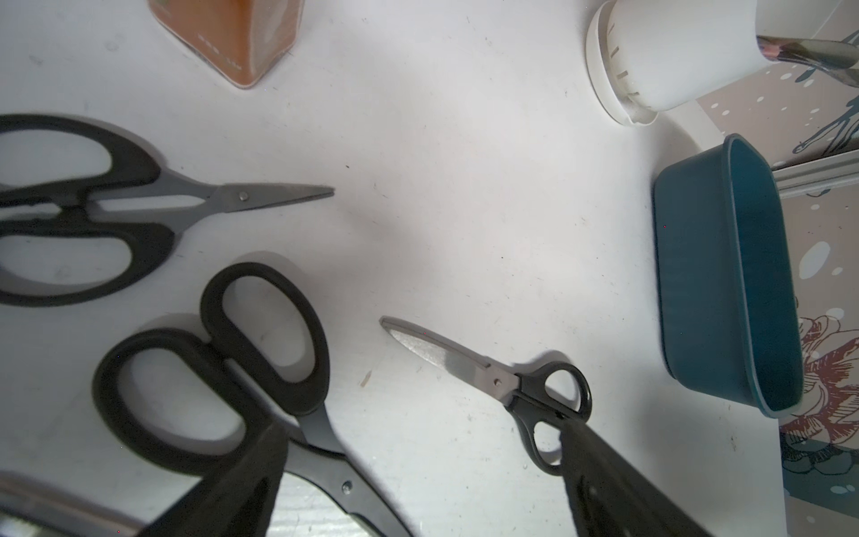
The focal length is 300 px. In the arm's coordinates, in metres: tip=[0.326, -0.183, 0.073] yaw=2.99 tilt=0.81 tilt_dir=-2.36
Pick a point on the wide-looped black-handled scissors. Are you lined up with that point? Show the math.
Wide-looped black-handled scissors: pixel (317, 461)
Going straight down, the gripper lands at: (358, 391)
Error right in the image ≈ -0.019 m
Error up in the image ≈ -0.024 m
Image right, in the arm's axes = (cos(yaw), sin(yaw)) = (cos(2.99), sin(2.99)) = (-0.989, 0.151)
Image up, in the arm's axes = (-sin(yaw), cos(yaw)) = (-0.151, -0.989)
Move = error right * image right + error up * image up = -0.019 * (-0.989, 0.151) + (-0.024) * (-0.151, -0.989) = (0.022, 0.021) m
Goal = tip + move = (0.326, -0.183) + (0.022, 0.021) = (0.348, -0.162) m
Distance to move = sqrt(0.022^2 + 0.021^2) = 0.030 m
Lined up (within 0.02 m)? 0.030 >= 0.02, so no
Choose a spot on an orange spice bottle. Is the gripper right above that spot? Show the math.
Orange spice bottle: pixel (240, 34)
Going straight down, the gripper lands at: (358, 391)
Error right in the image ≈ -0.060 m
Error up in the image ≈ 0.128 m
Image right, in the arm's axes = (cos(yaw), sin(yaw)) = (cos(2.99), sin(2.99)) = (-0.989, 0.151)
Image up, in the arm's axes = (-sin(yaw), cos(yaw)) = (-0.151, -0.989)
Move = error right * image right + error up * image up = -0.060 * (-0.989, 0.151) + 0.128 * (-0.151, -0.989) = (0.040, -0.136) m
Goal = tip + move = (0.326, -0.183) + (0.040, -0.136) = (0.366, -0.319) m
Distance to move = sqrt(0.040^2 + (-0.136)^2) = 0.142 m
Lined up (within 0.02 m)? 0.142 >= 0.02, so no
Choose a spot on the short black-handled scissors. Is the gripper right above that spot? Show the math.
Short black-handled scissors: pixel (517, 388)
Going straight down, the gripper lands at: (358, 391)
Error right in the image ≈ 0.103 m
Error up in the image ≈ -0.010 m
Image right, in the arm's axes = (cos(yaw), sin(yaw)) = (cos(2.99), sin(2.99)) = (-0.989, 0.151)
Image up, in the arm's axes = (-sin(yaw), cos(yaw)) = (-0.151, -0.989)
Move = error right * image right + error up * image up = 0.103 * (-0.989, 0.151) + (-0.010) * (-0.151, -0.989) = (-0.100, 0.025) m
Goal = tip + move = (0.326, -0.183) + (-0.100, 0.025) = (0.226, -0.158) m
Distance to move = sqrt((-0.100)^2 + 0.025^2) = 0.103 m
Lined up (within 0.02 m)? 0.103 >= 0.02, so no
